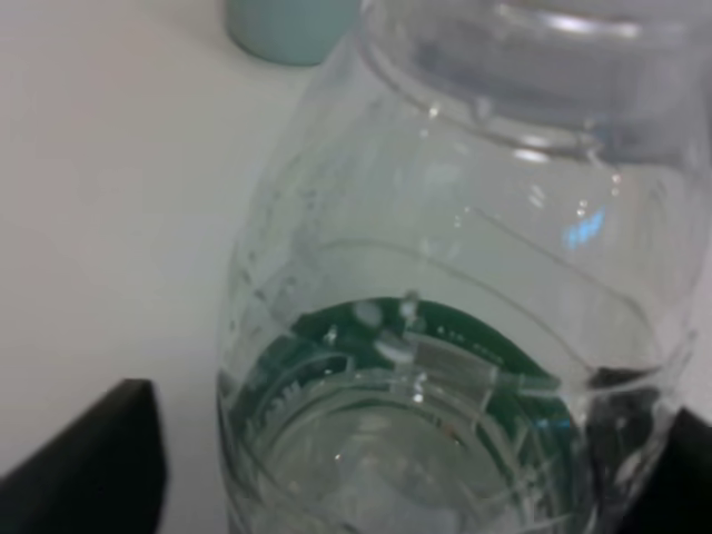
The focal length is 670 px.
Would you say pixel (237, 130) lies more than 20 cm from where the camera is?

Yep

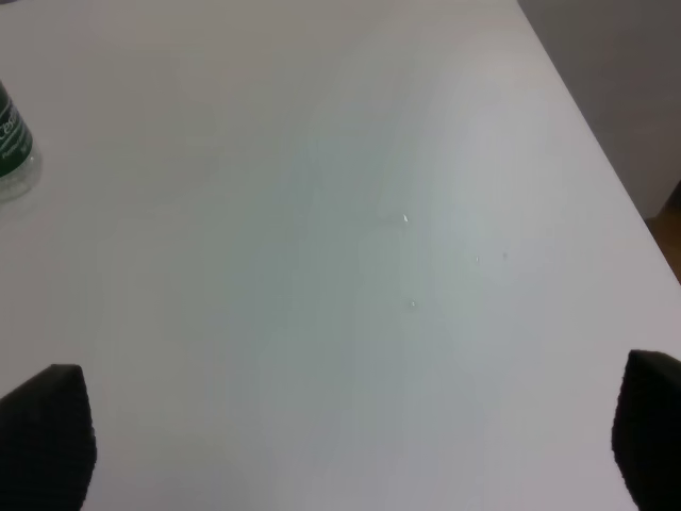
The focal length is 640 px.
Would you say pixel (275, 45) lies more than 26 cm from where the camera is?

Yep

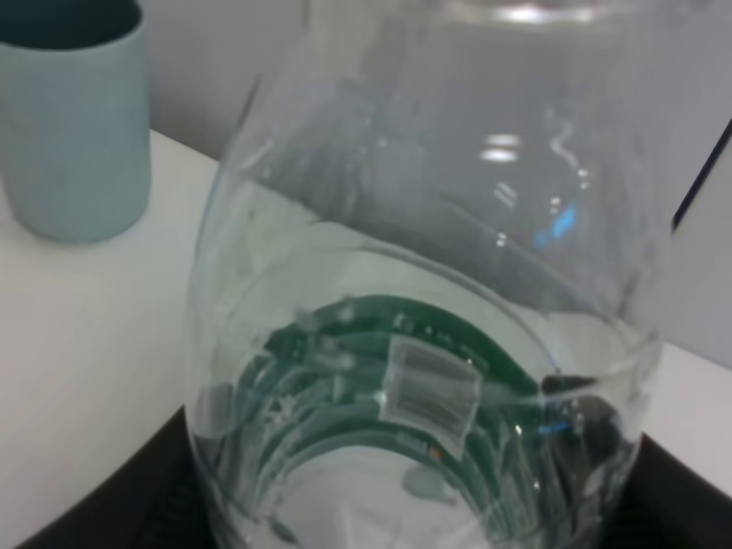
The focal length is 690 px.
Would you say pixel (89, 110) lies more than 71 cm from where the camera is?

Nope

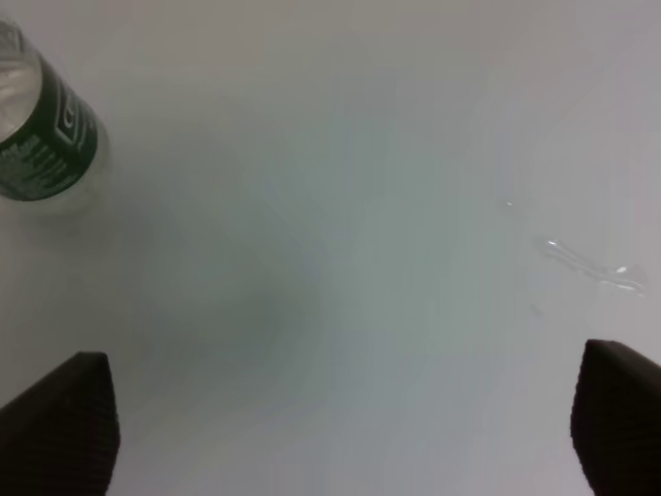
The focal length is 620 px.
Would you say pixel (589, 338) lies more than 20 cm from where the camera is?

Yep

